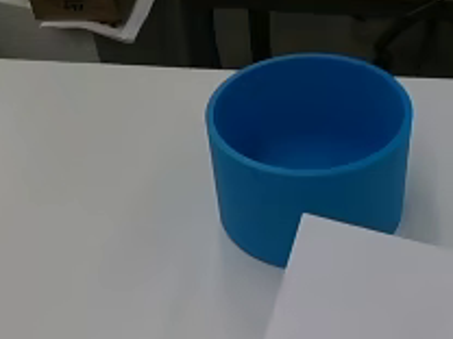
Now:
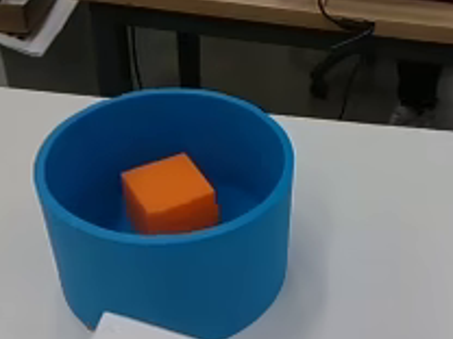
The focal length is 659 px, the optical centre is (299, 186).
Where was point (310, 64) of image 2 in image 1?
[371, 37]
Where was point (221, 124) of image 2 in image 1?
[340, 83]
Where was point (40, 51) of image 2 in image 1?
[131, 37]
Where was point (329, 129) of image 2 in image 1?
[424, 85]
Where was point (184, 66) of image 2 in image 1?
[255, 43]
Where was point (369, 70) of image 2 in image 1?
[430, 37]
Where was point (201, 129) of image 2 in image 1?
[323, 88]
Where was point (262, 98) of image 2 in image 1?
hidden
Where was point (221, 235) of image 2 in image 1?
[361, 167]
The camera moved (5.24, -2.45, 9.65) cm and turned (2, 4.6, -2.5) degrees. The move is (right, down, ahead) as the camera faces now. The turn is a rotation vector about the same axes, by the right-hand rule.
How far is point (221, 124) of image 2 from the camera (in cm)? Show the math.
Match in image 1: (340, 83)
Lens distortion: small
With the camera's turn undone = (340, 83) rotated by (-2, -4.6, 2.5) degrees = (291, 107)
Parallax in x = 291 − 221 = 70 px
Pixels from centre = 291 − 299 = -8 px
Depth = (focal length × move right − pixels from centre × move ahead) ÷ parallax = (659 × 5.24 − (-8) × 9.65) ÷ 70 = (3453.16 − (-77.2)) ÷ 70 = 3530.36 ÷ 70 = 50.4 cm
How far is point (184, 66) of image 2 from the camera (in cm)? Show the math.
Match in image 1: (255, 43)
Lens distortion: small
With the camera's turn undone = (255, 43) rotated by (-2, -4.6, 2.5) degrees = (208, 63)
Parallax in x = 208 − 184 = 24 px
Pixels from centre = 208 − 299 = -91 px
Depth = (focal length × move right − pixels from centre × move ahead) ÷ parallax = (659 × 5.24 − (-91) × 9.65) ÷ 24 = (3453.16 − (-878.15)) ÷ 24 = 4331.31 ÷ 24 = 180.5 cm
